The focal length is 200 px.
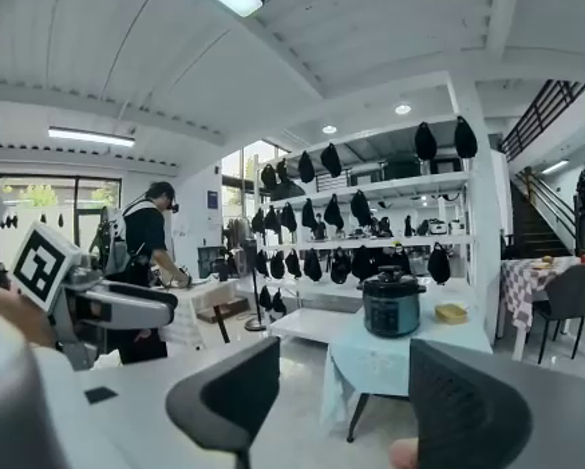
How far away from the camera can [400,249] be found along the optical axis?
1.217 metres

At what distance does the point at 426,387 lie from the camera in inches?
2.18

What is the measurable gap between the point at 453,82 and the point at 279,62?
1629 millimetres

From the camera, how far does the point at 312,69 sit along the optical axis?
6.162ft

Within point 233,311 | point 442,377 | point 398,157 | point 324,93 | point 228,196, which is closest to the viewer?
point 442,377

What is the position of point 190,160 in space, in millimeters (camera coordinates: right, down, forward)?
(-2261, -1598, 4274)

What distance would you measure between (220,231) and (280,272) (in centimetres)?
409.3

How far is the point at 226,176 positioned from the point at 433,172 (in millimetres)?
5499

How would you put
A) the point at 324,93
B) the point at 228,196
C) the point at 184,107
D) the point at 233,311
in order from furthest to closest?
the point at 228,196, the point at 233,311, the point at 184,107, the point at 324,93

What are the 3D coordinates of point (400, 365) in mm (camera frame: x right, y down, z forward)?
(362, 469, 561)

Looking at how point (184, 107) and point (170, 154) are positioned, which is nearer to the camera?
point (184, 107)

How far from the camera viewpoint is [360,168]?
1622 mm

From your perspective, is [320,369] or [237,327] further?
[237,327]

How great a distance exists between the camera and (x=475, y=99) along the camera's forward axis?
3.664 feet

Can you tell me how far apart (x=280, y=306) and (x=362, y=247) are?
1.032m

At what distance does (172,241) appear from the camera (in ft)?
14.103

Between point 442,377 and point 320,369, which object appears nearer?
point 442,377

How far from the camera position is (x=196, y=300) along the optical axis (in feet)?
4.512

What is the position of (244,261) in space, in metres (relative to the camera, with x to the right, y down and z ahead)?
(-0.635, 0.353, 2.674)

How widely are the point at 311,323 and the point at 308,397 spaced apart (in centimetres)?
85.3

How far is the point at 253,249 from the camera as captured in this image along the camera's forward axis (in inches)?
96.39

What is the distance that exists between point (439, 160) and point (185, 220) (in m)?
4.962

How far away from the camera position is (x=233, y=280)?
1883 mm
